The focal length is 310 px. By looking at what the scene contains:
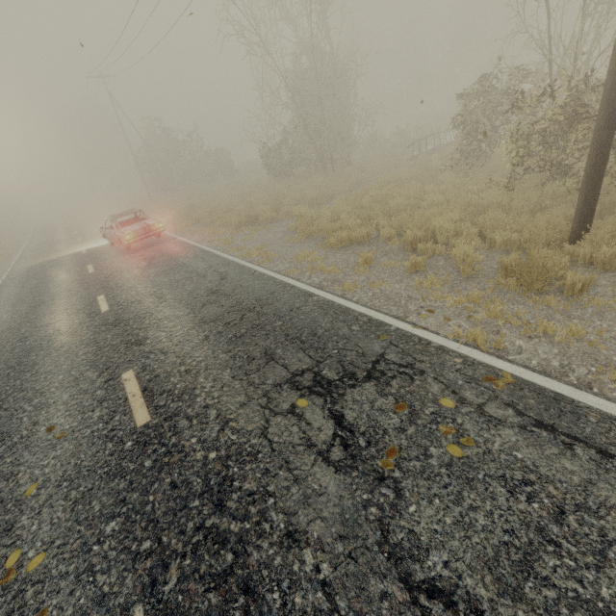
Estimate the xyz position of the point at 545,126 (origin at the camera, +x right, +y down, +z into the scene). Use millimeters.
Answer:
(5588, -4273, 7254)

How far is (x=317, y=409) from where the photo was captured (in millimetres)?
3559

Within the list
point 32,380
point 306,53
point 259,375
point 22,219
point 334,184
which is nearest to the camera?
point 259,375

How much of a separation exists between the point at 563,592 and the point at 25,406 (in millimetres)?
6827

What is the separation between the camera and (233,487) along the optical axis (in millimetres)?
2949

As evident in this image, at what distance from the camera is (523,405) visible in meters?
3.10

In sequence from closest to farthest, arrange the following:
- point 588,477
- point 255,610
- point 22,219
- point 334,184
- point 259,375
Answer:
point 255,610 < point 588,477 < point 259,375 < point 334,184 < point 22,219

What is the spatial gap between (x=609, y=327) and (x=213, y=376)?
210 inches

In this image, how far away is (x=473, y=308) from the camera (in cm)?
493

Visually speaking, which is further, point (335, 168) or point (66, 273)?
point (335, 168)

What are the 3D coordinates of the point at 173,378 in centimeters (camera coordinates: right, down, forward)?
(-203, 107, 465)

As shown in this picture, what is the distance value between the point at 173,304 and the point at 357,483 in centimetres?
588

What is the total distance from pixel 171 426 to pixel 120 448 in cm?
61

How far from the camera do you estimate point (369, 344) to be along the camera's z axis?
4.44m

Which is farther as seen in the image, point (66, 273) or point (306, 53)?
point (306, 53)

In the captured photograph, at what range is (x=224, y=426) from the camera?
3.62 metres

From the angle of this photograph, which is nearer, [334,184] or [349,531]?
[349,531]

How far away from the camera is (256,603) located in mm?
2170

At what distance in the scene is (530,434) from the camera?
9.24 feet

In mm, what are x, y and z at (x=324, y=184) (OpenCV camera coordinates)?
(897, -6588, 16406)

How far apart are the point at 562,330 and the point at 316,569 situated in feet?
13.5
